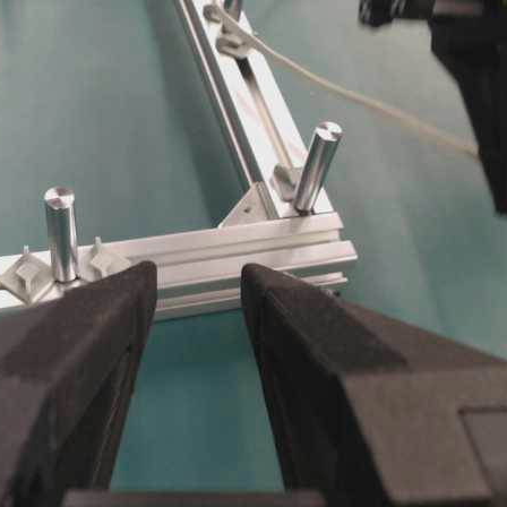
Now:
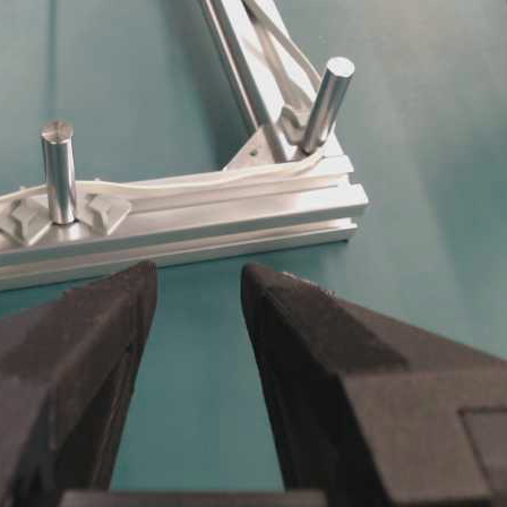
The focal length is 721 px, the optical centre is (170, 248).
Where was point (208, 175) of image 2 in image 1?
[204, 232]
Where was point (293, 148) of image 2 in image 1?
[285, 205]
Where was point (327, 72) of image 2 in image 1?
[316, 136]
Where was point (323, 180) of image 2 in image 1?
[314, 236]
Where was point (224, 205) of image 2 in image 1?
[219, 261]
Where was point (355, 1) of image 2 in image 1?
[345, 58]
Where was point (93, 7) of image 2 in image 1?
[93, 66]
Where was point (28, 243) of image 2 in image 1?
[31, 300]
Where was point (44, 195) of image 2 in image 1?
[47, 252]
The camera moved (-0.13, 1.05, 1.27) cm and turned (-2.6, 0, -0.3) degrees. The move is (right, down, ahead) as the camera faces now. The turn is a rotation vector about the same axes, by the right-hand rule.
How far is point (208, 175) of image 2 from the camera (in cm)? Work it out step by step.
Same point in image 1: (204, 232)
Lens distortion: small
Corrected for the turn = (204, 232) rotated by (2.6, 0, 0.3) degrees = (204, 199)
Parallax in y = 199 - 175 = 24 px
Pixels from centre = 199 - 248 = -49 px
Depth = (focal length * move down - pixels from centre * move ahead) / parallax = (721 * 1.05 - (-49) * 1.27) / 24 = (757.05 - (-62.23)) / 24 = 819.28 / 24 = 34.1 cm
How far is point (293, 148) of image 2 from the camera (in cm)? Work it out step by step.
Same point in image 1: (285, 205)
Lens distortion: small
Corrected for the turn = (285, 205) rotated by (2.6, 0, 0.3) degrees = (286, 173)
Parallax in y = 173 - 148 = 25 px
Pixels from centre = 173 - 248 = -75 px
Depth = (focal length * move down - pixels from centre * move ahead) / parallax = (721 * 1.05 - (-75) * 1.27) / 25 = (757.05 - (-95.25)) / 25 = 852.3 / 25 = 34.1 cm
